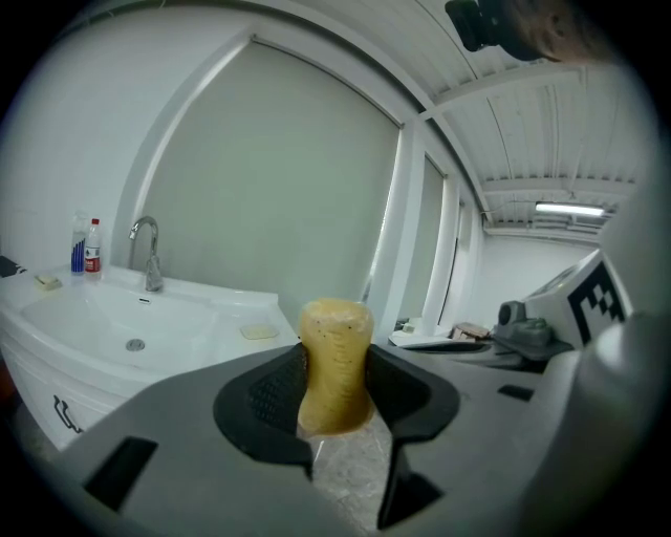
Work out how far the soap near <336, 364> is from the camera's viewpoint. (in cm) 8.4 cm.
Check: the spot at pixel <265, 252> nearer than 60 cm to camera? Nope.
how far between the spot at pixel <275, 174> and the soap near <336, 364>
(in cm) 96.6 cm.
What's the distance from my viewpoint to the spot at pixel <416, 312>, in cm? 179.7 cm.
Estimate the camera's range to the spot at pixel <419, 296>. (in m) 1.772 m.
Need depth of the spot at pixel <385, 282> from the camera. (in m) 1.201 m.
